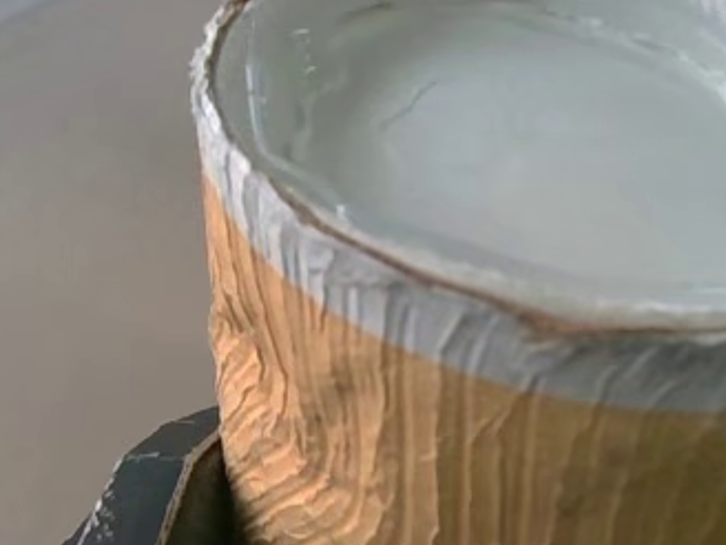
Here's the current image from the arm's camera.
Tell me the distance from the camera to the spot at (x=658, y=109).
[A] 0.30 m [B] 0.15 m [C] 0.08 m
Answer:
[C] 0.08 m
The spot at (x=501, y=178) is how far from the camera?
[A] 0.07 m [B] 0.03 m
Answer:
[A] 0.07 m
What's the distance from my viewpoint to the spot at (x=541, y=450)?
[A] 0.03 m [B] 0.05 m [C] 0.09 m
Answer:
[B] 0.05 m
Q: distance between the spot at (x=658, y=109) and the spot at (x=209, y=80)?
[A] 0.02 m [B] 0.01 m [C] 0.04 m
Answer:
[C] 0.04 m
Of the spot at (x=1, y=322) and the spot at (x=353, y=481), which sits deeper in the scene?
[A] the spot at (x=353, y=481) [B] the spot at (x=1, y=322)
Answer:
[B] the spot at (x=1, y=322)
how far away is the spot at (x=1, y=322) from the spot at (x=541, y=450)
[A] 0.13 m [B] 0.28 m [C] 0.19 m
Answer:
[A] 0.13 m
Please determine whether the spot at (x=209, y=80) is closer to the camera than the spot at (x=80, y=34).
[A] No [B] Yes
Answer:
[B] Yes
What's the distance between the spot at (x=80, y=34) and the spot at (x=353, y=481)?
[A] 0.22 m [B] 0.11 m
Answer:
[A] 0.22 m
